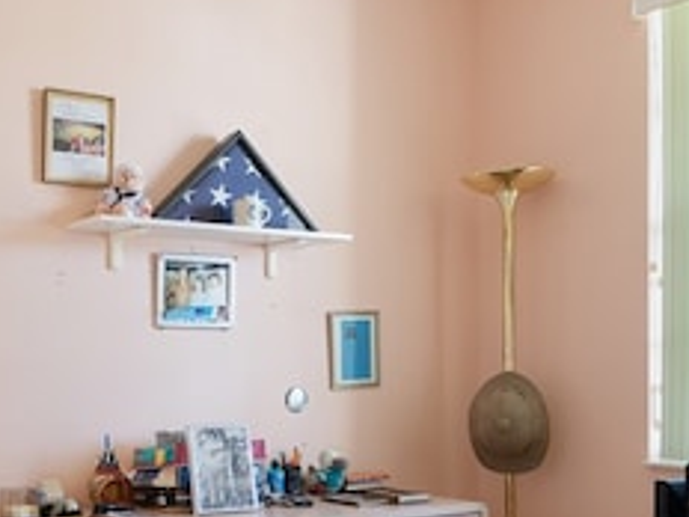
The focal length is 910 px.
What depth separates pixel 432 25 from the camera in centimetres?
388

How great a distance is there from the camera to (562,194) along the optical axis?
3.62 meters

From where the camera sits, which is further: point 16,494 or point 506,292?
point 506,292

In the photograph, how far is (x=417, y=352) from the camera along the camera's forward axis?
365 cm

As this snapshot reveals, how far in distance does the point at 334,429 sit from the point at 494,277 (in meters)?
0.93

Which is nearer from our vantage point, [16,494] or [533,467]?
[16,494]

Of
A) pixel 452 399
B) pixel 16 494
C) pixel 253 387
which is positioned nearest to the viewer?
pixel 16 494

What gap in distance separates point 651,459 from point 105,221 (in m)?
2.00

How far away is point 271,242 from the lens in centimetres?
324

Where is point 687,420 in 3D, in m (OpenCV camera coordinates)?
(1.12, 0.56, 3.29)

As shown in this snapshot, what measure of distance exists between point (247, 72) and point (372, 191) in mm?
680

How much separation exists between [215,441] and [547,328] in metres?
1.46

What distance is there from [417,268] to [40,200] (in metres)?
1.56

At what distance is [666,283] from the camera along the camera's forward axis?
339cm

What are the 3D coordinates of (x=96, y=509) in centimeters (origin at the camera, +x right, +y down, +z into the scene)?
(-74, 75, 258)

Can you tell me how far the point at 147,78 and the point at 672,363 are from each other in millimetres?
2012

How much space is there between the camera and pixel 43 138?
2.75m

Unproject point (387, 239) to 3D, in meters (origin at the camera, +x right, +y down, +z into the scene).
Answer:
(0.14, -0.06, 3.63)

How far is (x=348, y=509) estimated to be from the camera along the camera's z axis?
9.20 ft

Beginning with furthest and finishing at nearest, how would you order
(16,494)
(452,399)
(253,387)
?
(452,399), (253,387), (16,494)

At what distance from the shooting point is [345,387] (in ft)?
11.2

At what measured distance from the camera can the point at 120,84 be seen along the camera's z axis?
2.94m
